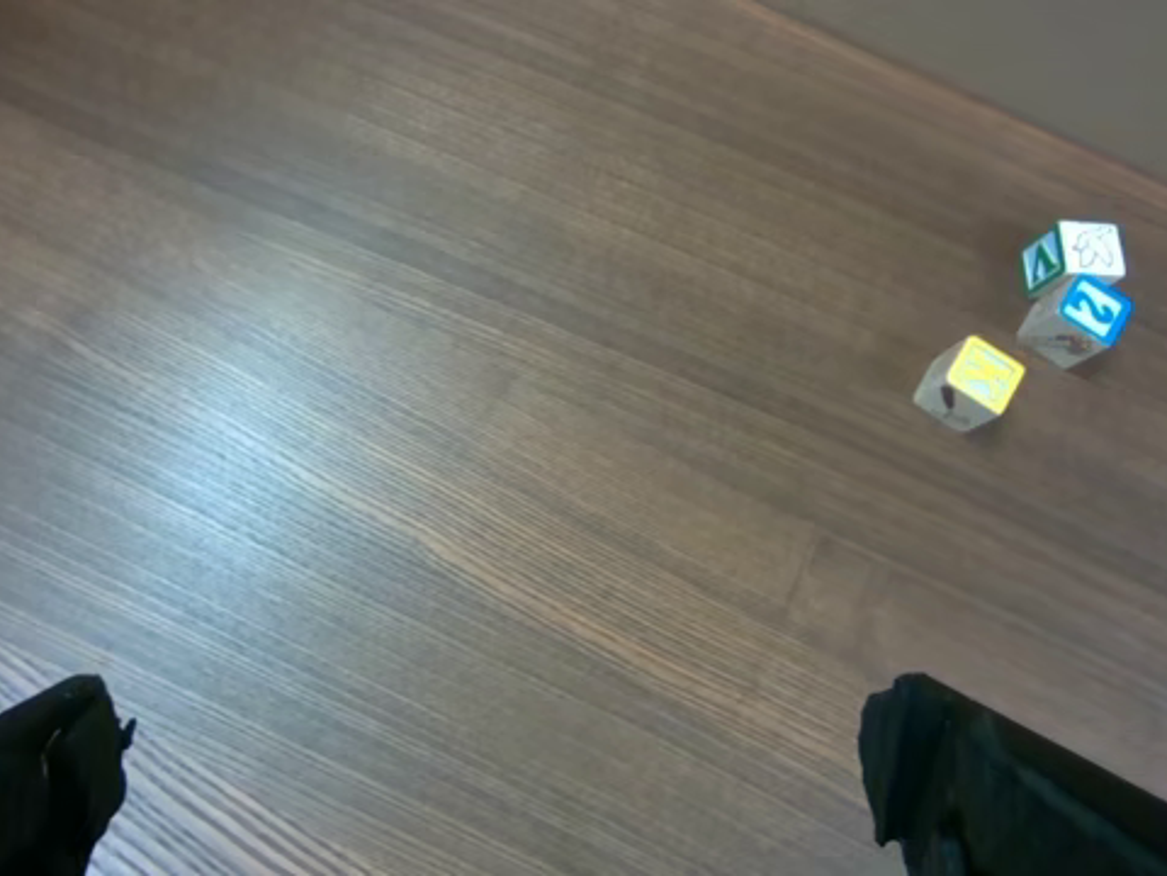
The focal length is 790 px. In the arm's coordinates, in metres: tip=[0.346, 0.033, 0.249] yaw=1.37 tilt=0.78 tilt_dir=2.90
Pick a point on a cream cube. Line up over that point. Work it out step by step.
Cream cube: at (971, 380)
Where the gripper would land: (473, 706)
Offset right in the picture ≈ 0.231 m
Offset up in the picture ≈ 0.148 m
Picture right, in the arm's axes = (cos(yaw), sin(yaw)) = (cos(1.37), sin(1.37)) = (0.199, 0.980)
Picture up, in the arm's axes = (-sin(yaw), cos(yaw)) = (-0.980, 0.199)
Move = offset right · picture right + offset up · picture up = 0.231 · (0.199, 0.980) + 0.148 · (-0.980, 0.199) = (-0.099, 0.256) m
New position = tip + move = (0.346, 0.033) + (-0.099, 0.256) = (0.247, 0.289) m
Length of the move = √((-0.099)² + 0.256²) = 0.274 m
Already lined up (within 0.02 m)? 0.274 ≥ 0.02, so no
